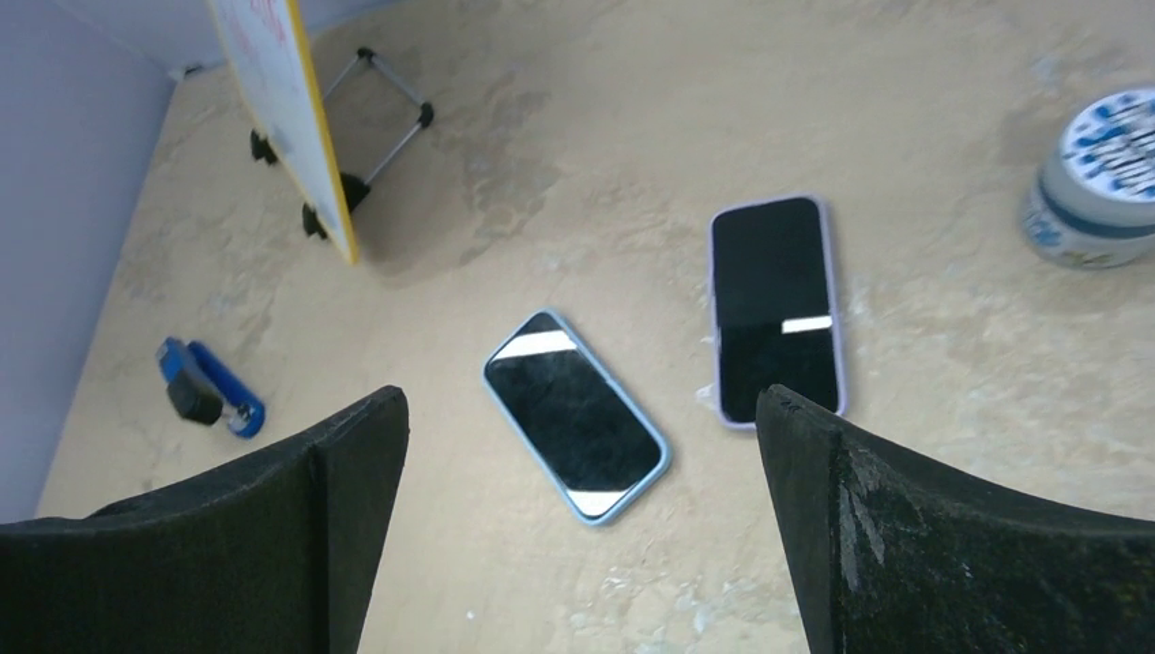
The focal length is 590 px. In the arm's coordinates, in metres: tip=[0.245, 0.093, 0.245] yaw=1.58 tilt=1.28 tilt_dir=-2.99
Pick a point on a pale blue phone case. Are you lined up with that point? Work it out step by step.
Pale blue phone case: pixel (643, 484)
Going straight down, the gripper lands at: (754, 486)
Error right in the picture ≈ -0.066 m
Error up in the picture ≈ 0.003 m
Picture right, in the arm's axes = (cos(yaw), sin(yaw)) = (cos(1.58), sin(1.58)) = (-0.009, 1.000)
Picture up, in the arm's axes = (-sin(yaw), cos(yaw)) = (-1.000, -0.009)
Move = error right × picture right + error up × picture up = -0.066 × (-0.009, 1.000) + 0.003 × (-1.000, -0.009) = (-0.002, -0.066) m
Goal = tip + move = (0.245, 0.093) + (-0.002, -0.066) = (0.243, 0.027) m
Distance to move = √((-0.002)² + (-0.066)²) = 0.066 m
Lined up (within 0.02 m)? 0.066 ≥ 0.02, so no
